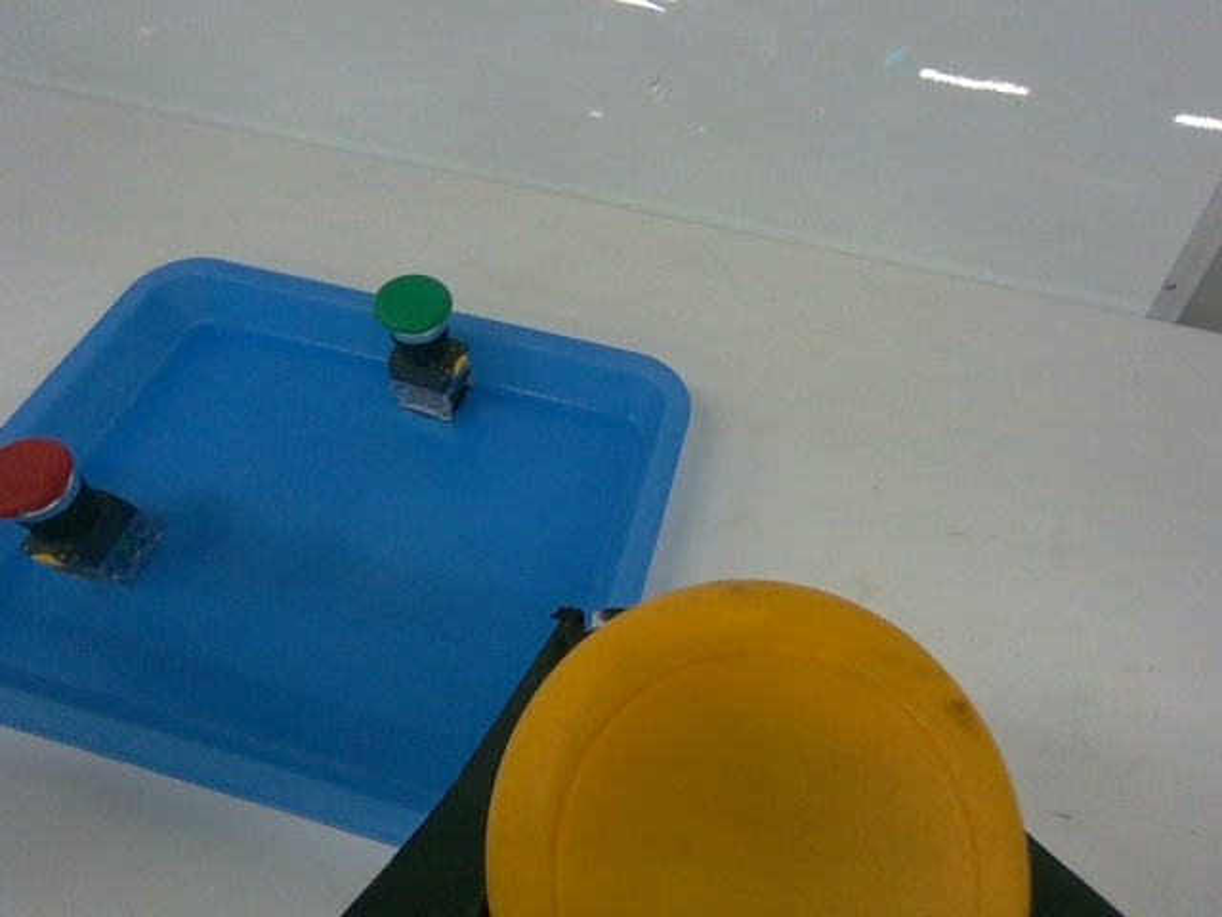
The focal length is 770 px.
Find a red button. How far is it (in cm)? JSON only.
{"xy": [35, 480], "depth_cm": 30.7}
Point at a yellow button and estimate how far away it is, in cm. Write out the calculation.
Pixel: (755, 755)
Endpoints: (506, 748), (999, 748)
Size in the image = 999 − 506 = 493 px
Real size ≈ 4.4 cm
Depth = focal length × real size ÷ size in the image = 770 × 4.4 ÷ 493 = 6.9 cm
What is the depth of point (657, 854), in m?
0.06
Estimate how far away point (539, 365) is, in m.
0.42
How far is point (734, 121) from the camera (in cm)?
50.4
